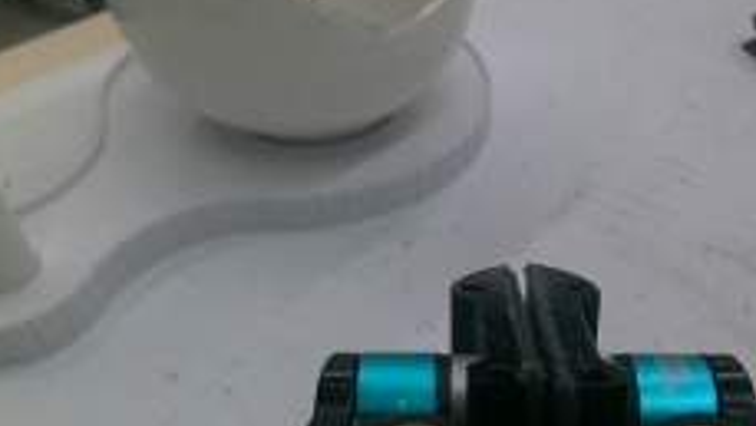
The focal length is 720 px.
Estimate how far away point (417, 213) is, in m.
0.278
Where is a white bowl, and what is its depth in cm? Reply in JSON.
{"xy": [292, 21], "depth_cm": 21.9}
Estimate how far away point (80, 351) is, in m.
0.226
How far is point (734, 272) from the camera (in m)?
0.263
